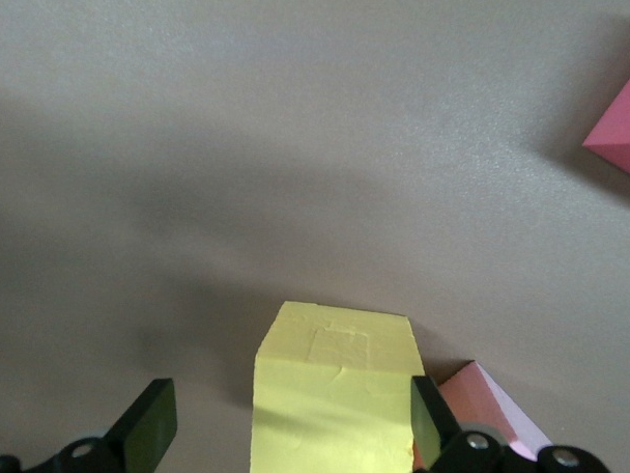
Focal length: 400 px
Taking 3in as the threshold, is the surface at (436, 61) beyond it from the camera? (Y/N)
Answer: Y
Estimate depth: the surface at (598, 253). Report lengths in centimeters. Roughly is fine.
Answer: roughly 18cm
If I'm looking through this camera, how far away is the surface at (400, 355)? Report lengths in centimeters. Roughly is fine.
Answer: roughly 16cm
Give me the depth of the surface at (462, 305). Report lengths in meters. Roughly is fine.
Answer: roughly 0.19m
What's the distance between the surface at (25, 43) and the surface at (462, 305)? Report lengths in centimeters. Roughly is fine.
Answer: roughly 25cm
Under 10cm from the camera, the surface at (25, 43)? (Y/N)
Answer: N
